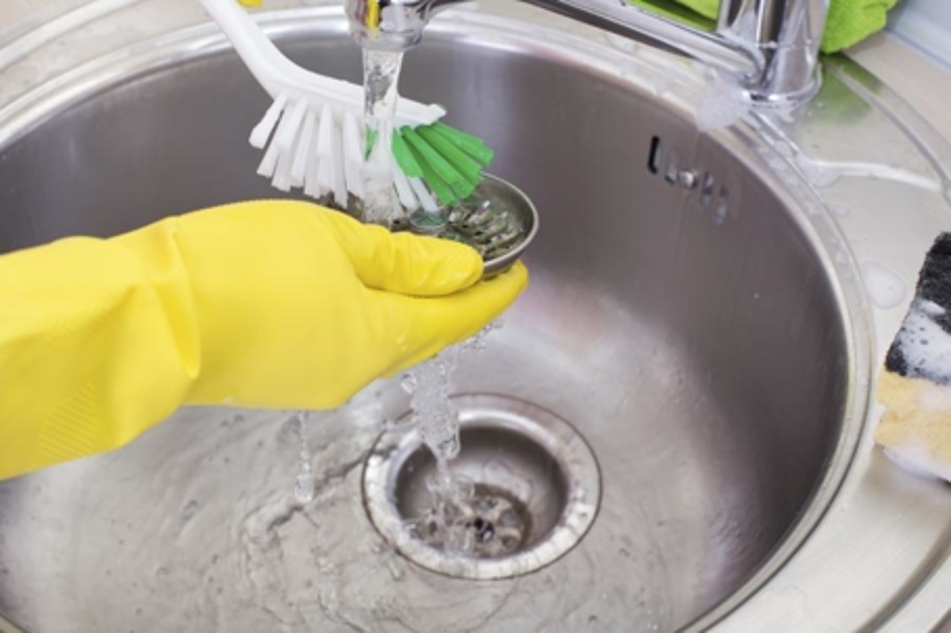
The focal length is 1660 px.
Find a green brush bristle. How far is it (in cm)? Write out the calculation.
Location: (442, 159)
Edges: (393, 138), (481, 176)
Span in pixels = √((481 - 393)² + (176 - 138)²) = 96 px
Physical span ≈ 3.6 cm
Distance = focal length × physical span / span in pixels = 1660 × 3.6 / 96 = 62.2 cm
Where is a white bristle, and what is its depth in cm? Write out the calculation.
Location: (327, 151)
Edges: (325, 195), (327, 105)
Span in pixels = √((327 - 325)² + (195 - 105)²) = 90 px
Physical span ≈ 3.4 cm
Distance = focal length × physical span / span in pixels = 1660 × 3.4 / 90 = 62.7 cm
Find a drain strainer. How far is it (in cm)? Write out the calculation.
Location: (500, 489)
Edges: (366, 502), (598, 479)
Span in pixels = √((598 - 366)² + (502 - 479)²) = 233 px
Physical span ≈ 10.3 cm
Distance = focal length × physical span / span in pixels = 1660 × 10.3 / 233 = 73.4 cm
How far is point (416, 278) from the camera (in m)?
0.590
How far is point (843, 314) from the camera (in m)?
0.616
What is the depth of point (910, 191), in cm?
66.2
